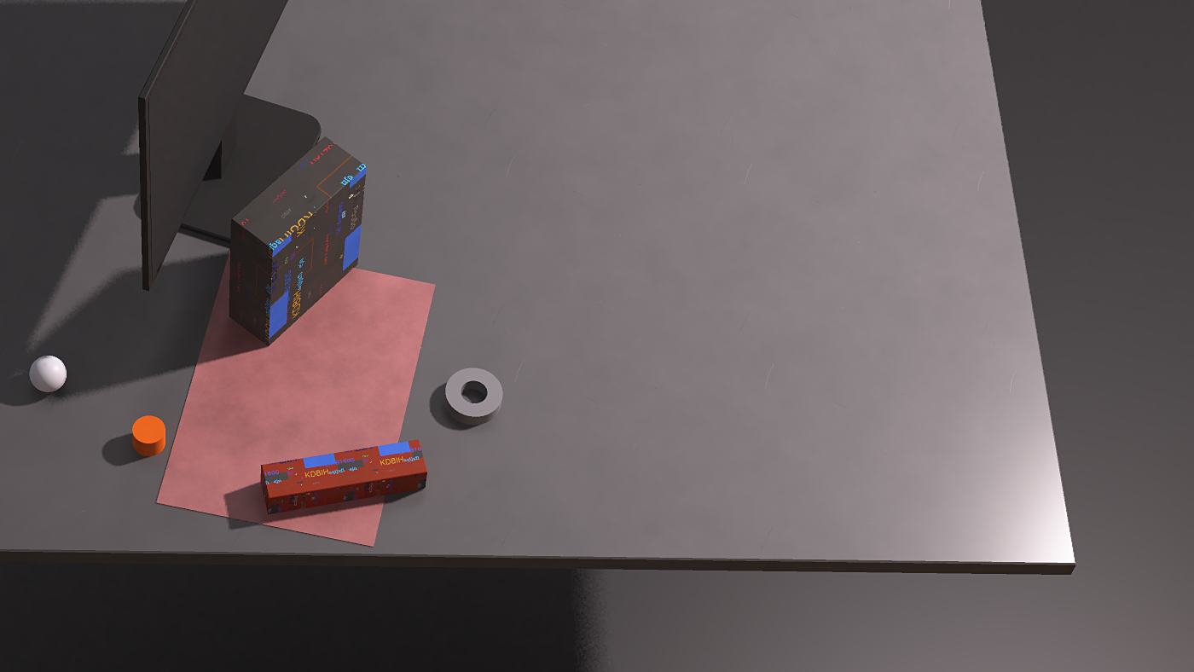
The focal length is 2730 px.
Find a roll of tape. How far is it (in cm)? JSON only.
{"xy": [479, 384], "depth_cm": 327.6}
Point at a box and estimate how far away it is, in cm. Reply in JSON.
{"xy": [296, 240], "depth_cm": 315.6}
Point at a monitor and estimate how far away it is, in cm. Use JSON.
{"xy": [211, 126], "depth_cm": 320.2}
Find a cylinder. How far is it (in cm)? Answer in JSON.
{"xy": [148, 436], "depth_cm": 316.3}
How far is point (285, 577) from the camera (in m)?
4.165
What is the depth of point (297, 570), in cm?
417.3
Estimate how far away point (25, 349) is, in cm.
324.0
